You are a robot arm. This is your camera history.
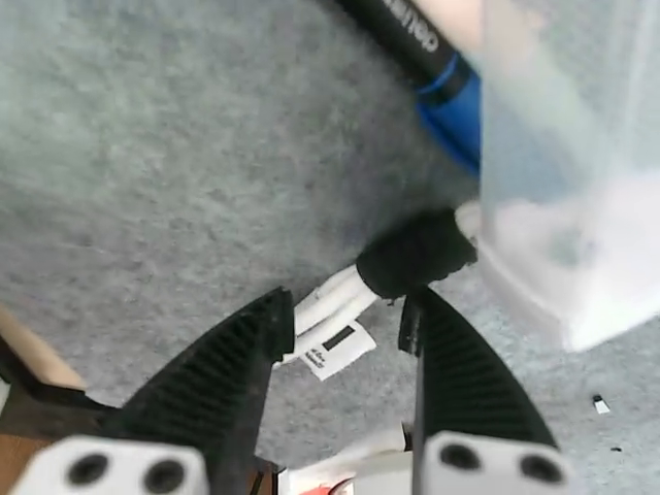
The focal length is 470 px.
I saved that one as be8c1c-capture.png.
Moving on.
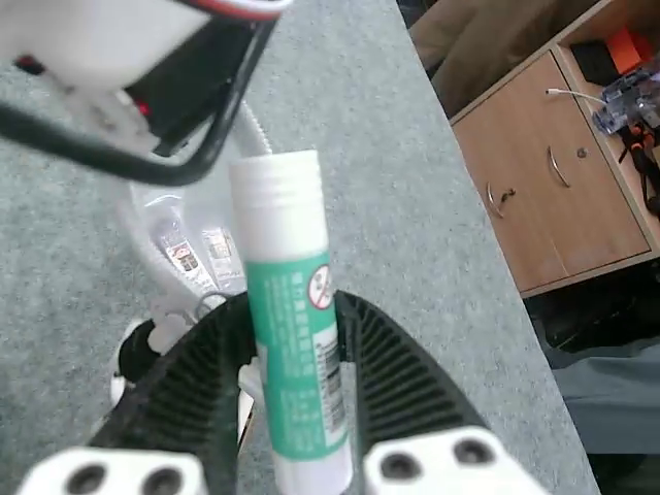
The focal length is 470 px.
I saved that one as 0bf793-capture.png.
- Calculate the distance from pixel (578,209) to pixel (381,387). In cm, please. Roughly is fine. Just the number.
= 110
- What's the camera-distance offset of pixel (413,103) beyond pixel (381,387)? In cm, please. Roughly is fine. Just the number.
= 40
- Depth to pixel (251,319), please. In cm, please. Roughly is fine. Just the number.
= 13
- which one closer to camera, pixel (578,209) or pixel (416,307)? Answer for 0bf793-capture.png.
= pixel (416,307)
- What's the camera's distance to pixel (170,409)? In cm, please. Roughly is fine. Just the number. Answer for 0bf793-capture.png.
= 9
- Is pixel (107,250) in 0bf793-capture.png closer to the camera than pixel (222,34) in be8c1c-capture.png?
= nope
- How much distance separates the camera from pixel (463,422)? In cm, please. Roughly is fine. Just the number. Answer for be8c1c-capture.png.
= 8
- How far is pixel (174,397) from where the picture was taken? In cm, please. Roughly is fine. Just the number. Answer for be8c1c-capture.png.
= 9
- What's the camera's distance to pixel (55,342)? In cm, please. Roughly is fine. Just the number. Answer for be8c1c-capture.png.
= 16
